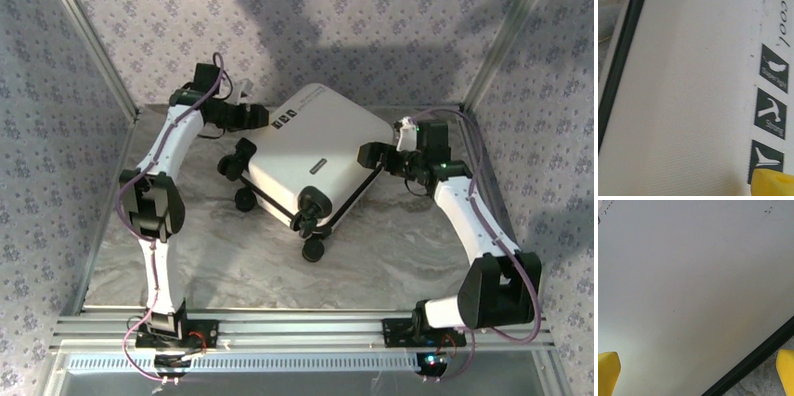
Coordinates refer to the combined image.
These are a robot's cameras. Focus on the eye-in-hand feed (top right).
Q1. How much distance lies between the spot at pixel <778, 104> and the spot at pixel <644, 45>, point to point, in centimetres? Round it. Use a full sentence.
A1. Taking depth into account, the spot at pixel <778, 104> and the spot at pixel <644, 45> are 8 cm apart.

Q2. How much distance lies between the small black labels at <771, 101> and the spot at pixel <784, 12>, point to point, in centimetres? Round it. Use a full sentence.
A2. Taking depth into account, the small black labels at <771, 101> and the spot at pixel <784, 12> are 7 cm apart.

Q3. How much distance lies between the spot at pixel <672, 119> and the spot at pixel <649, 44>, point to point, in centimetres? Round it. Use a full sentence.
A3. Taking depth into account, the spot at pixel <672, 119> and the spot at pixel <649, 44> are 5 cm apart.

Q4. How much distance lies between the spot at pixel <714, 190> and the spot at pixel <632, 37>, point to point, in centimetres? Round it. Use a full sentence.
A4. Taking depth into account, the spot at pixel <714, 190> and the spot at pixel <632, 37> are 10 cm apart.

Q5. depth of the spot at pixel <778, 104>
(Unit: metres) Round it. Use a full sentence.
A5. The spot at pixel <778, 104> has a depth from the camera of 0.13 m.

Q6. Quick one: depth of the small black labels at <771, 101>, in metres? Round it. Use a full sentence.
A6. Relative to the camera, the small black labels at <771, 101> sits at a depth of 0.13 m.

